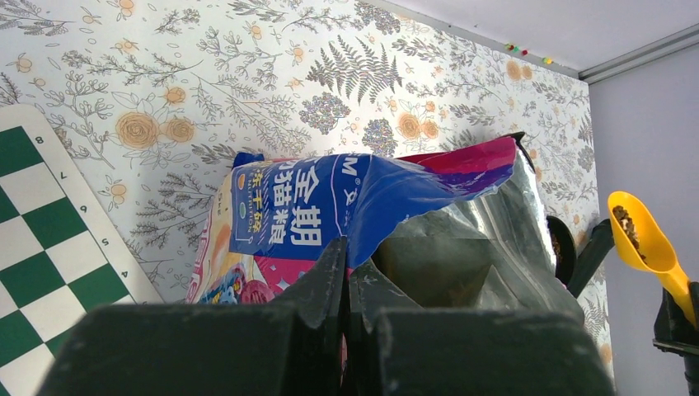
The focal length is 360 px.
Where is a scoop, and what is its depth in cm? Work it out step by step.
Location: (661, 264)
Opposite edges: (639, 270), (672, 247)
Size in pixels = sqrt((672 - 639)^2 + (270 - 247)^2) = 40 px
Actual size: about 5.1 cm
Depth = focal length * actual size / size in pixels = 360 * 5.1 / 40 = 45.9 cm
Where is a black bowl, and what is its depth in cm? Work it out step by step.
Location: (559, 230)
Opposite edges: (559, 219), (568, 281)
Size in pixels = sqrt((568 - 559)^2 + (281 - 219)^2) = 63 px
Actual size: about 10.8 cm
Depth = focal length * actual size / size in pixels = 360 * 10.8 / 63 = 61.7 cm
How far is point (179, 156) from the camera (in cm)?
38.6
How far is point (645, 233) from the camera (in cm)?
46.0
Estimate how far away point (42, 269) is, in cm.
32.1
